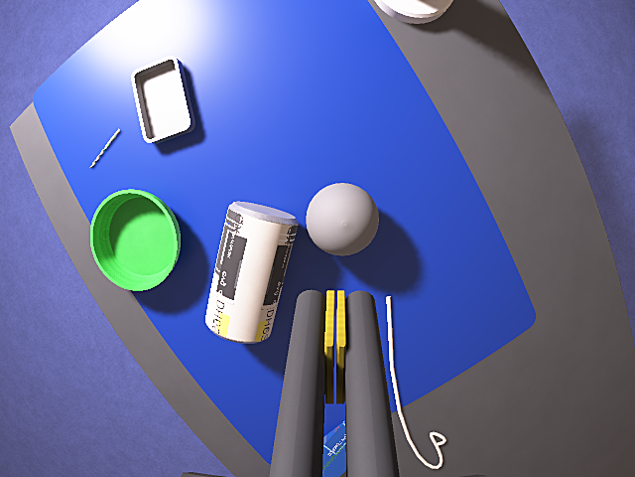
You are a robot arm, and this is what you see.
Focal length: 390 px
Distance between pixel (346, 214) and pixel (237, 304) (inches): 5 in
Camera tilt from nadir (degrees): 10 deg
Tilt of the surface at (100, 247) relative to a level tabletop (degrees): 79 deg
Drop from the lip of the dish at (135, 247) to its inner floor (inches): 1 in
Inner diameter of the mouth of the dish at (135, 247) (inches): 4 in
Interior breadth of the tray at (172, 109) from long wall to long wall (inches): 2 in
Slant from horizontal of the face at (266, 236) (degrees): 18 deg
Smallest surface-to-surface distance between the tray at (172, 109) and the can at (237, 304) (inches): 3 in
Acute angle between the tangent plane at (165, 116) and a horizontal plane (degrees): 0 deg
